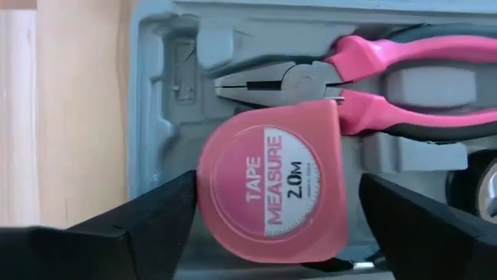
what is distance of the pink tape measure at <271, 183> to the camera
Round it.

9 centimetres

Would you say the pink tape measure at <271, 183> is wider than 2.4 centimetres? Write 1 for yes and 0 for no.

1

